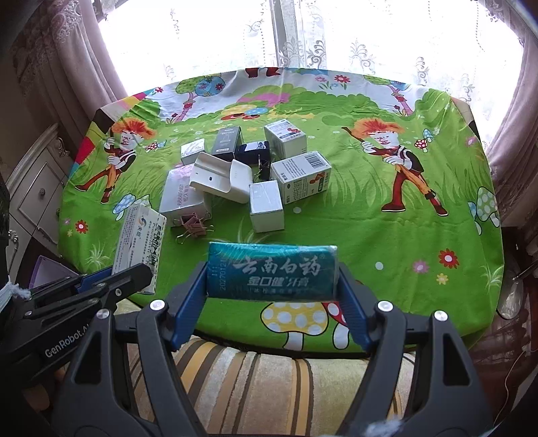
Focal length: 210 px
<question>Sliding the cloth at column 370, row 215 straight sideways out of the frame, which way is the shorter trip, right or left?</question>
<answer>Right</answer>
<question>Which side of the frame should the arm head for if it wants to touch the cloth at column 370, row 215: left or right?</question>
<answer>Right</answer>
